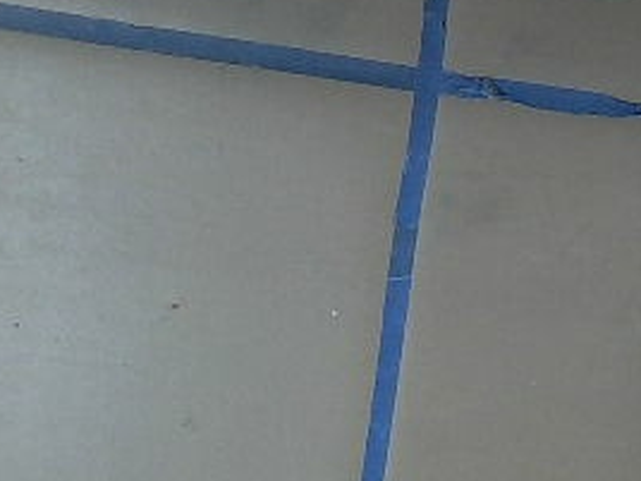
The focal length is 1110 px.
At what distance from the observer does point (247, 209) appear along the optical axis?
1.573ft

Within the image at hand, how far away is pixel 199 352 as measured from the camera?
1.619 ft

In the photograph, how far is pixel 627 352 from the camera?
0.471 metres

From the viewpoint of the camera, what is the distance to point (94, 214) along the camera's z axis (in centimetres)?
48.7

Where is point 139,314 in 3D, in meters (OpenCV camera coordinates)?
(-0.076, 0.032, 0.493)

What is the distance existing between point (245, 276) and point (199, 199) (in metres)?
0.037

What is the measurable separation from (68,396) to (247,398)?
7.7 cm

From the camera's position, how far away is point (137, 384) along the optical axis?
49.9 centimetres

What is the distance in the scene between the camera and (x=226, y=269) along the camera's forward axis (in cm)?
48.5

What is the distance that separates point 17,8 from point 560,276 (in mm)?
246

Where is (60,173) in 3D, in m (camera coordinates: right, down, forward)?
(-0.106, -0.027, 0.486)

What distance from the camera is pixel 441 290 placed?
47.6 centimetres

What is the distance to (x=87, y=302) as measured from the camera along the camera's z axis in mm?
495

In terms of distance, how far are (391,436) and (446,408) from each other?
2.8 centimetres

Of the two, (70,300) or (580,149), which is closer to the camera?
(580,149)

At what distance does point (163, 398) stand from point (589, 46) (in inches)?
9.35

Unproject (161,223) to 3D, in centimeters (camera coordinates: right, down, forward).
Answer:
(-6.6, -0.7, 48.5)

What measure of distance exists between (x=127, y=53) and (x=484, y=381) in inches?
7.94

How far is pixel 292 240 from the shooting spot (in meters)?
0.479
